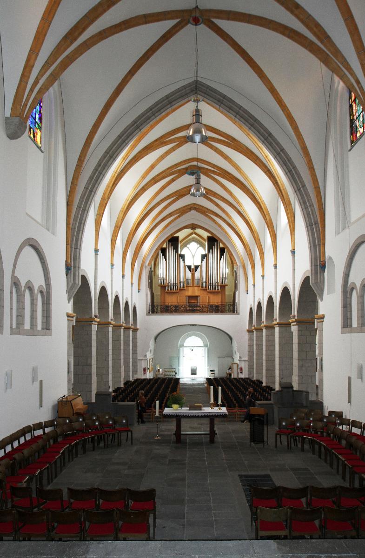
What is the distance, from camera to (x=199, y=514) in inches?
310

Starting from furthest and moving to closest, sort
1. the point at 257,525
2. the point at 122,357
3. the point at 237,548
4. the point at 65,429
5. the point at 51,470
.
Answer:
the point at 122,357 → the point at 65,429 → the point at 51,470 → the point at 257,525 → the point at 237,548

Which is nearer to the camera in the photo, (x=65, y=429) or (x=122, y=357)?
(x=65, y=429)

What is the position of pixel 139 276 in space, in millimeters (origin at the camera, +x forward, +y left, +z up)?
(33375, 2916, 143)

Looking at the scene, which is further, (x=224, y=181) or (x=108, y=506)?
(x=224, y=181)

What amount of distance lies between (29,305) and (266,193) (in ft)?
43.1

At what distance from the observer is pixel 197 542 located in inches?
203

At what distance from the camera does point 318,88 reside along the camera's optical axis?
13672 mm

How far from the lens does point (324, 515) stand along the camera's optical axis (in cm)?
611

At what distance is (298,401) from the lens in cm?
1669

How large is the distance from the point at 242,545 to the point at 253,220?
72.9ft

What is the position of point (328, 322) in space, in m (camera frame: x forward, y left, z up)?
(14.92, -4.45, -1.32)

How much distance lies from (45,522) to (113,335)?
19436 mm

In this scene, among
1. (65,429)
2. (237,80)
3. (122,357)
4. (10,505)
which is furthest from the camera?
(122,357)

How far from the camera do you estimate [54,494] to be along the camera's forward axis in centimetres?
682

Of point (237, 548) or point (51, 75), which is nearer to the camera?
point (237, 548)

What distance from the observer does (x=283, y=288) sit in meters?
21.0

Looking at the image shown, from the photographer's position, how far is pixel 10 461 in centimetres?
853

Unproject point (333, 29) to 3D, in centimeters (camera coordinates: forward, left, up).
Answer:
(1037, -319, 528)

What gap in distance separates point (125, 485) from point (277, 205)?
15.3 metres

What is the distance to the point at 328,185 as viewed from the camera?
14867mm

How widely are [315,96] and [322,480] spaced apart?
10.1 m

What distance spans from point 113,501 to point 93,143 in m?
11.4
